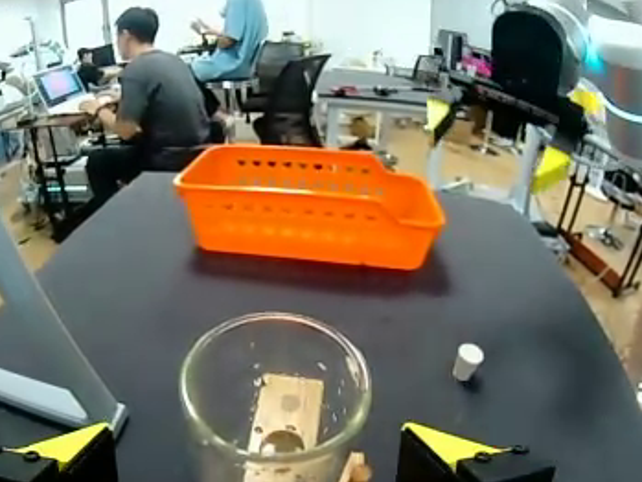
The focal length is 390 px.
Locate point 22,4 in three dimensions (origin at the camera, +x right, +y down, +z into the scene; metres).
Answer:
(-4.042, -3.716, 3.670)

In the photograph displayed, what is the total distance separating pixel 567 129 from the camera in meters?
0.27

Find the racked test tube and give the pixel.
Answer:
[273,381]

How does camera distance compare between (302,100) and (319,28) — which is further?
(319,28)

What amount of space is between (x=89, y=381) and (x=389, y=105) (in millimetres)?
1620

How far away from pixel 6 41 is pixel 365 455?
6124 millimetres

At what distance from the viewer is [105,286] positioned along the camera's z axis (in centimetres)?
37.0

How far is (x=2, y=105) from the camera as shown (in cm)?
227.3

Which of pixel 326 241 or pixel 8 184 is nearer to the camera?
pixel 326 241

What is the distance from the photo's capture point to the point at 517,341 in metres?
0.35

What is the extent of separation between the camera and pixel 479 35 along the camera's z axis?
454.3 centimetres

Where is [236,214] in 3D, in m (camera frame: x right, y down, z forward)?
(-0.089, -0.029, 0.408)

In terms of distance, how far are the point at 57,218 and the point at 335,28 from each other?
4075 millimetres

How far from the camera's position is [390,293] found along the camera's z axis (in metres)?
0.40

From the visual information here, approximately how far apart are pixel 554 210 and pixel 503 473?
10.967 feet

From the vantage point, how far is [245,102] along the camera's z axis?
8.909 feet

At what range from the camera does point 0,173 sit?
2993 millimetres

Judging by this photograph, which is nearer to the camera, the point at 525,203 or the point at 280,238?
the point at 280,238
